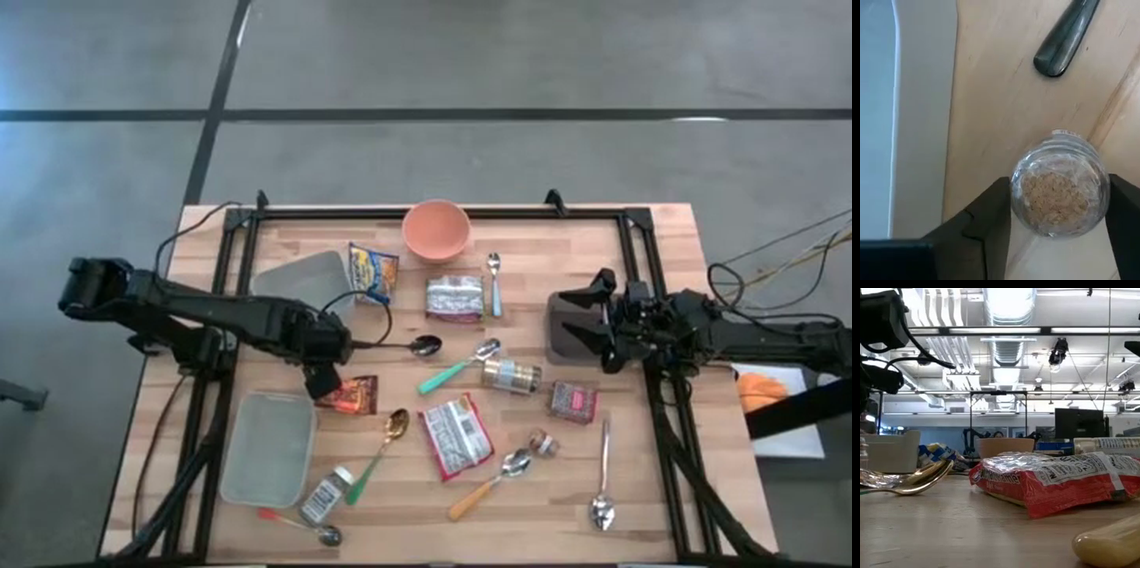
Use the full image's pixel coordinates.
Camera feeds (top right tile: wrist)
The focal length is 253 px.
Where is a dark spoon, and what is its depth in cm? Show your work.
Location: (1065, 38)
Opposite edges: (1054, 27), (1080, 43)
Size in the image = √((1080 − 1054)² + (43 − 27)²) = 31 px
Physical size ≈ 1.7 cm
Depth = focal length × physical size / size in the image = 253 × 1.7 / 31 = 13.9 cm
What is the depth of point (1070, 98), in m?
0.141
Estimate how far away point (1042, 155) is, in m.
0.090
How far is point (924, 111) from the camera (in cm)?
12.0
